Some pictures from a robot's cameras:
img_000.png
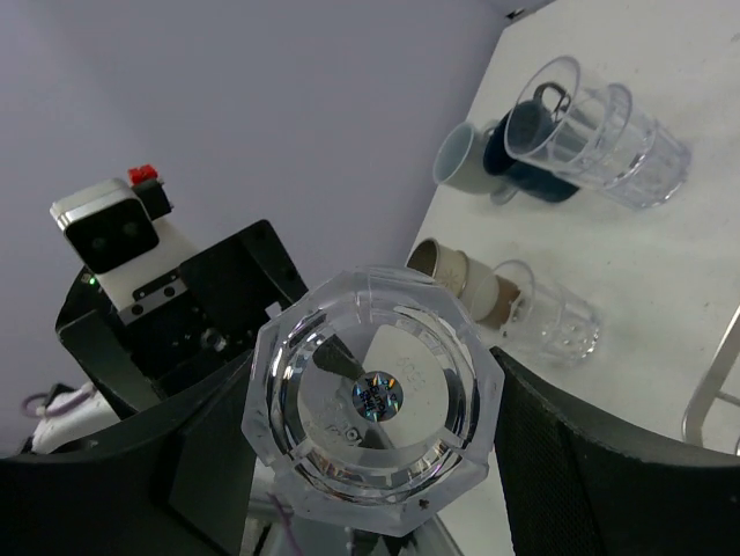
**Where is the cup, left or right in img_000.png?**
right

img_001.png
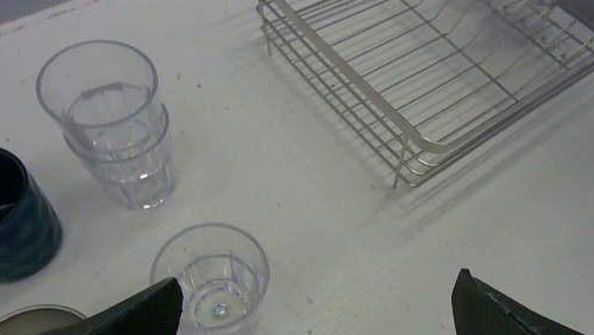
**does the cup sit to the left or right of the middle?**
left

